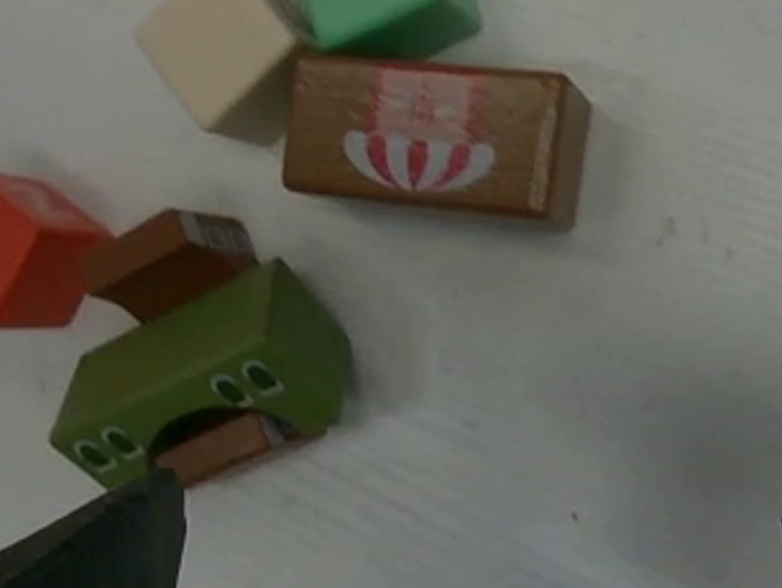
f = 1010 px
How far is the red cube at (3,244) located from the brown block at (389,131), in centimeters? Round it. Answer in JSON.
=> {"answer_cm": 10}
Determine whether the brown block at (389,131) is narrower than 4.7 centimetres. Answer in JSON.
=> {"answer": true}
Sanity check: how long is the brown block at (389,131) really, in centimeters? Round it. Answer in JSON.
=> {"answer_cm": 6}
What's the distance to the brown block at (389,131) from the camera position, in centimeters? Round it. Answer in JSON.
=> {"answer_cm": 21}
